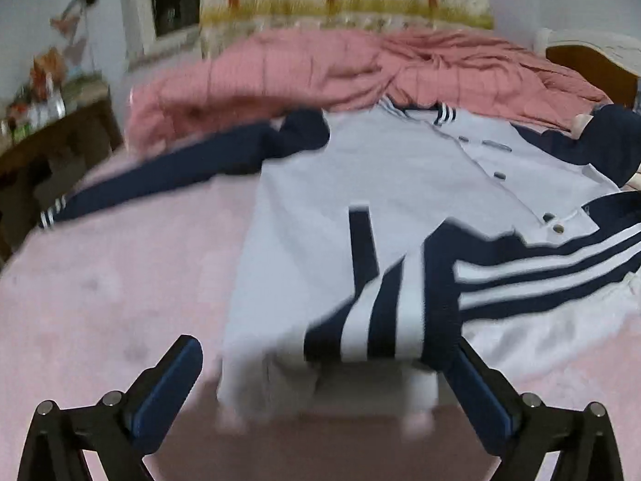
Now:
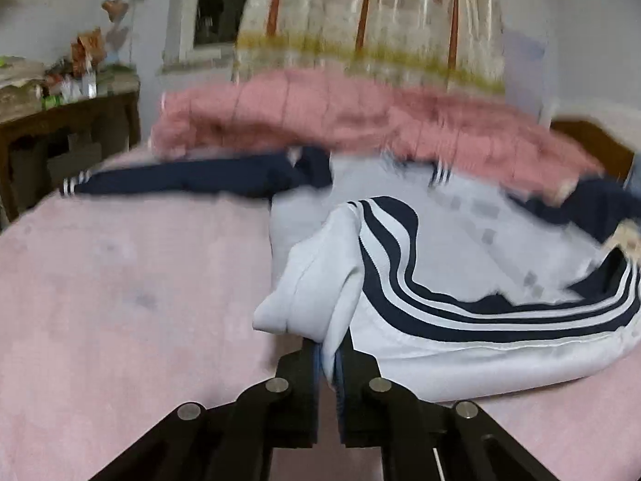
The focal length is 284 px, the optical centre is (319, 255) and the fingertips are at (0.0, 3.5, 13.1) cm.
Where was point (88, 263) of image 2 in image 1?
[74, 309]
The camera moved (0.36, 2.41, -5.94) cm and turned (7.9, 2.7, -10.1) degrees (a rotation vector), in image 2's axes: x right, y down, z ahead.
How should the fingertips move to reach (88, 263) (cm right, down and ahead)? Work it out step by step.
Match in image 1: (74, 309)
Lens distortion: too large to triangulate
Estimated depth ≈ 23.1 cm
Right of the camera ≈ -24.9 cm
Down from the camera ≈ 0.8 cm
Offset = (right, down, depth) - fingertips = (-24.9, 0.8, 23.1) - (0.0, 3.5, 13.1) = (-24.9, -2.7, 10.0) cm
Between the fingers? no
